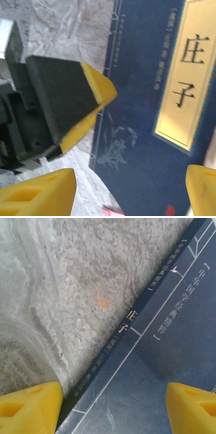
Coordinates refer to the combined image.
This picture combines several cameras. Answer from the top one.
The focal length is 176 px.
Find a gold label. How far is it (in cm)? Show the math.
Pixel: (193, 72)
Edges: (170, 65), (211, 76)
Size in the image = sqrt((211 - 170)^2 + (76 - 65)^2) = 42 px
Physical size: about 3.1 cm
Depth = focal length * physical size / size in the image = 176 * 3.1 / 42 = 13.0 cm
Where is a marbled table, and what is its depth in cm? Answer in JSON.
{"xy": [65, 27], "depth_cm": 25.5}
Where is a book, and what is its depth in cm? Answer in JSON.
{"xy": [137, 149], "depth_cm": 15.9}
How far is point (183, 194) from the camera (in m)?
0.130
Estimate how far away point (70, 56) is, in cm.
24.7
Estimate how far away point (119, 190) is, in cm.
18.2
